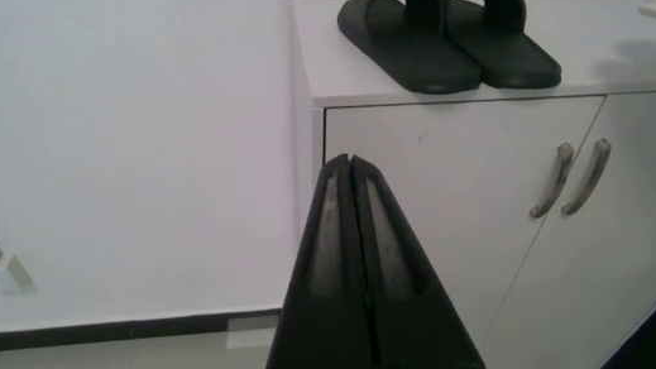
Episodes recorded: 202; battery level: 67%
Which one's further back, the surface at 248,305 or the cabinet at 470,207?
the surface at 248,305

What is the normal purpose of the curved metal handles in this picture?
They are used to pull the doors open and closed.

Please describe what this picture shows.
A black two-fingered gripper points towards a white cabinet with a pair of dark slippers on top, beside a plain white wall.

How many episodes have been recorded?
202 episodes

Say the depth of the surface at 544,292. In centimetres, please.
45.5 cm

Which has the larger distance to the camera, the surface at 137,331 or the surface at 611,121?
the surface at 137,331

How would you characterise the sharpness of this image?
Somewhat soft and slightly grainy.

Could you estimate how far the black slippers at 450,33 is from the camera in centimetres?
31.7 cm

